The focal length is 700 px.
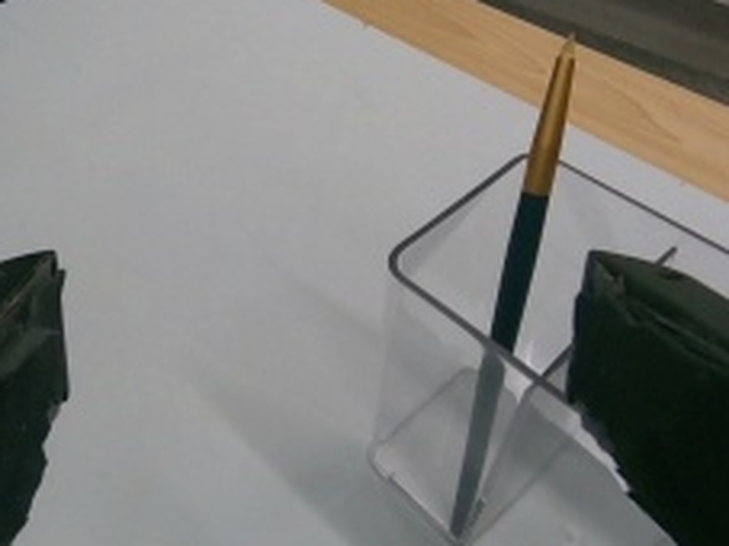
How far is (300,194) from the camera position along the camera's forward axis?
1.073 ft

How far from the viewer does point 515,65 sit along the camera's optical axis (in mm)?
439

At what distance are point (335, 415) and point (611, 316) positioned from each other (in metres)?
0.169

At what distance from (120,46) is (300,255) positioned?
20.5cm

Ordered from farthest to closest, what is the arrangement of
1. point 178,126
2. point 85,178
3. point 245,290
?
1. point 178,126
2. point 85,178
3. point 245,290

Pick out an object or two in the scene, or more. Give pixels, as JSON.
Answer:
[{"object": "clear holder", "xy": [473, 361]}]

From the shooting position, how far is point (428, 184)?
0.336 metres

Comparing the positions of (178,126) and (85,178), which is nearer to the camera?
(85,178)

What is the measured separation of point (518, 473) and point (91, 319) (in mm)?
178

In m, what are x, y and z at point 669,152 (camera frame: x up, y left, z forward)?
(0.063, -0.156, 0.391)

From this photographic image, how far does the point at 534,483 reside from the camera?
17.7 centimetres

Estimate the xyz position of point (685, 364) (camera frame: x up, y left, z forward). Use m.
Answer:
(-0.010, -0.035, 0.083)

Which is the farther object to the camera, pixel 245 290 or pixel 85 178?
pixel 85 178

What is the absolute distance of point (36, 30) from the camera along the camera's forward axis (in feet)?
1.361

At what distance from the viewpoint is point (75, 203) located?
0.315 meters

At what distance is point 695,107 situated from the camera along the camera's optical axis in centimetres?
41.7

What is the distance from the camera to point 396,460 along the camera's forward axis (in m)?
0.233

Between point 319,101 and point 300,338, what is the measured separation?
15.6cm
